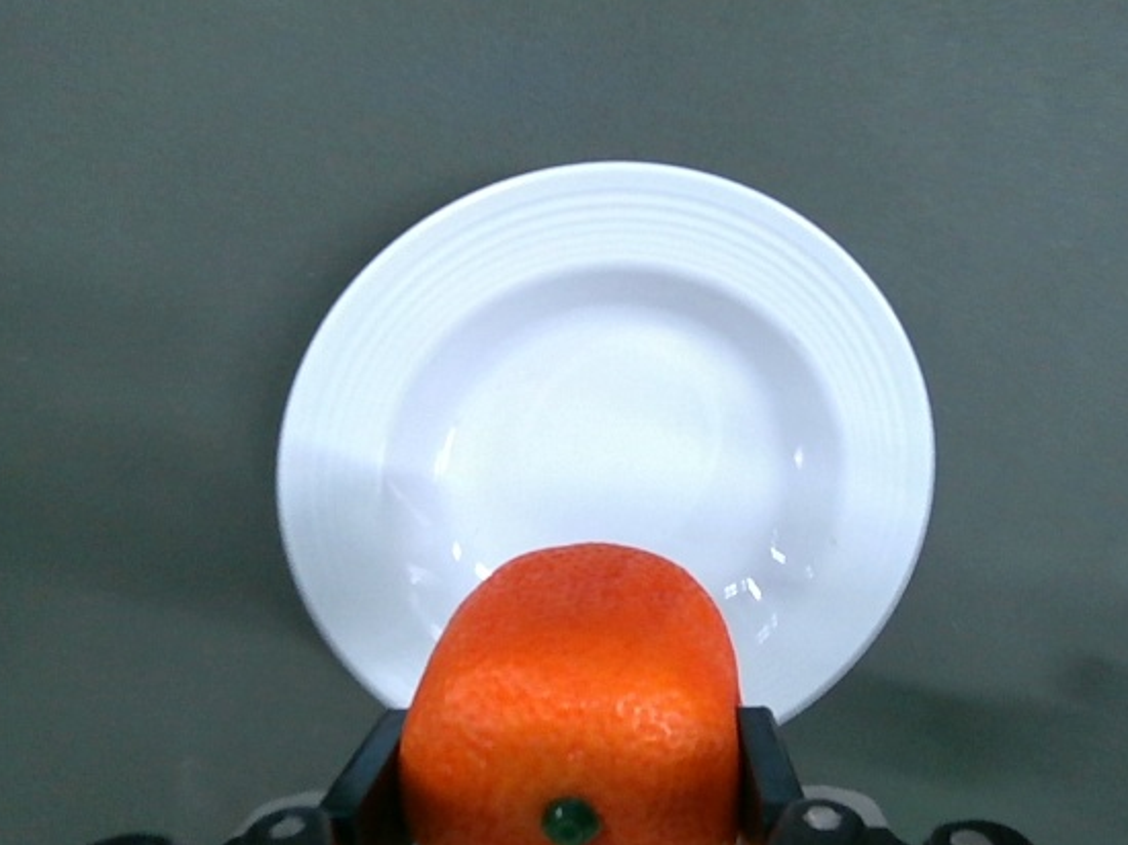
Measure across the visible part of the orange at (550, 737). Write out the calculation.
True span ~ 5.7 cm
Edge pixels: (403, 735), (737, 740)
Apparent span = sqrt((737 - 403)**2 + (740 - 735)**2) = 334 px
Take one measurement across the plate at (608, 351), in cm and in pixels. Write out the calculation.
True span ~ 21.5 cm
Edge pixels: (283, 425), (932, 449)
Apparent span = sqrt((932 - 283)**2 + (449 - 425)**2) = 649 px
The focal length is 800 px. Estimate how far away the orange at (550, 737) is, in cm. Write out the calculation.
Depth = focal length * true span / apparent span = 800 * 5.7 / 334 = 13.7 cm
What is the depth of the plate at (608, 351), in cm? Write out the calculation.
Depth = focal length * true span / apparent span = 800 * 21.5 / 649 = 26.5 cm
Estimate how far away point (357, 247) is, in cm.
26.3
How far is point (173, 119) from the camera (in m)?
0.245
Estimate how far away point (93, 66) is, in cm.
23.8
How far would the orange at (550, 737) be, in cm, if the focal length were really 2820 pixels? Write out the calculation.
Depth = focal length * true span / apparent span = 2820 * 5.7 / 334 = 48.1 cm
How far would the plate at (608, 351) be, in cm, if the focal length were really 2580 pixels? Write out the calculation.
Depth = focal length * true span / apparent span = 2580 * 21.5 / 649 = 85.5 cm
